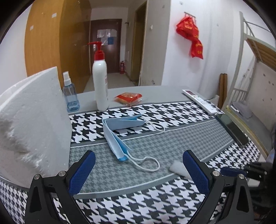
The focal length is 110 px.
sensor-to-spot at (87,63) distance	256.6 centimetres.
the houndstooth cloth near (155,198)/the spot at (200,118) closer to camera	The houndstooth cloth near (155,198).
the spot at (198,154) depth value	19.9 centimetres.
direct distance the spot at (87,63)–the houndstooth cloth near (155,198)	339.2 centimetres.
